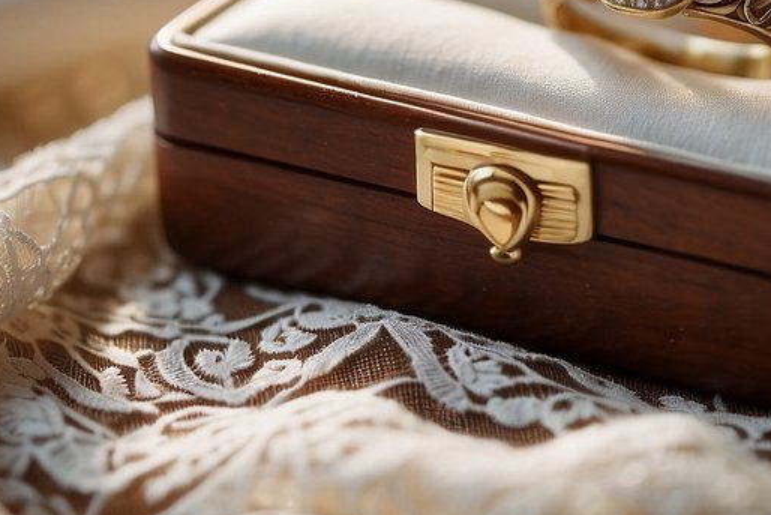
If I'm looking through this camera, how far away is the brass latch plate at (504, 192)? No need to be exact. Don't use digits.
eight inches

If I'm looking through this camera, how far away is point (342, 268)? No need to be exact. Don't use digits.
nine inches

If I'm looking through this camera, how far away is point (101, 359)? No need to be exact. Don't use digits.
eight inches

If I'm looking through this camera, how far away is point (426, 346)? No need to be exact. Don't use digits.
eight inches

